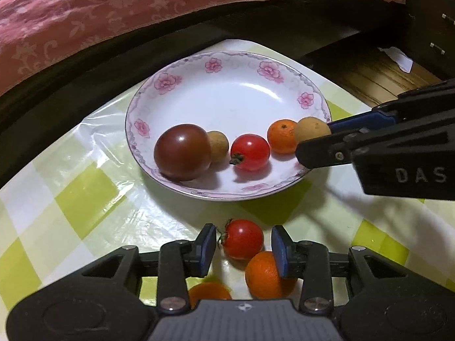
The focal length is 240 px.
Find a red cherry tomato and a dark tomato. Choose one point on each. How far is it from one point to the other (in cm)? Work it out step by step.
Red cherry tomato: at (243, 238), depth ≈ 15.0 cm
Dark tomato: at (182, 151), depth ≈ 15.6 cm
Gap across the image ≈ 6.9 cm
Depth gap = 15.6 − 15.0 = 0.6 cm
Total distance = √(gap across the image² + depth gap²) = √(6.9² + 0.6²) = 6.9 cm
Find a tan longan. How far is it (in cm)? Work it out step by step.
Pixel: (217, 146)
Opposite edges: (217, 130), (221, 162)
Span in the image = √((221 − 217)² + (162 − 130)²) = 32 px
Actual span ≈ 2.6 cm
Depth = focal length × actual span / span in the image = 240 × 2.6 / 32 = 19.5 cm
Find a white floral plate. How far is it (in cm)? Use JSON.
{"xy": [229, 91], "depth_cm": 25.2}
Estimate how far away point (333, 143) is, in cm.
12.9
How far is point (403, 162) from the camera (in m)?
0.07
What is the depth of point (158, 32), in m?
0.24
